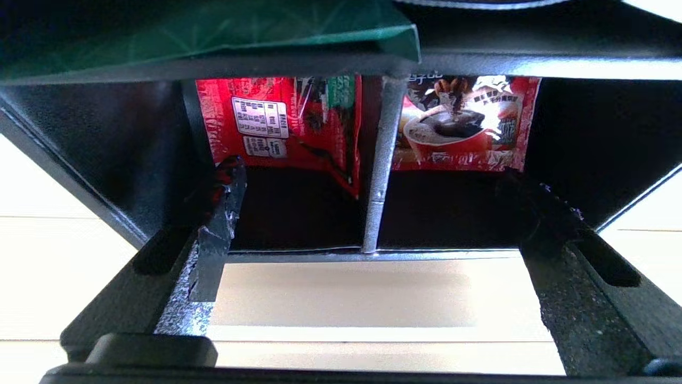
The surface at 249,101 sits 5.1 inches from the camera.
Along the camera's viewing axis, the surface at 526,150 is 5.8 inches out.
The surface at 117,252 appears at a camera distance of 7.6 inches.
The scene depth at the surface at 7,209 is 7.3 inches.
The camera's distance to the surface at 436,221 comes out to 5.4 inches.
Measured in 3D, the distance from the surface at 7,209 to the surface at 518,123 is 10.4 inches.
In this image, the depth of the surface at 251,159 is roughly 5.8 inches.
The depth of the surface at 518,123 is 5.5 inches.
